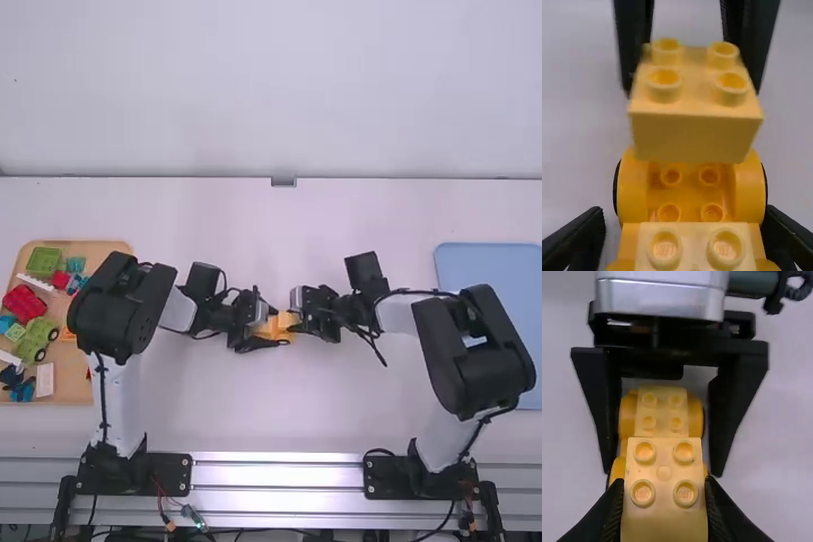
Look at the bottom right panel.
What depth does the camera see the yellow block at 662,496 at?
84 mm
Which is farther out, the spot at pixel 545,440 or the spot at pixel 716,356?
The spot at pixel 545,440
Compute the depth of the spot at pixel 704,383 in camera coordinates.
203 mm
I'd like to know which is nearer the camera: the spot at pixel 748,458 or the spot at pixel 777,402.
The spot at pixel 748,458
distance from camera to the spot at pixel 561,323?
226 mm
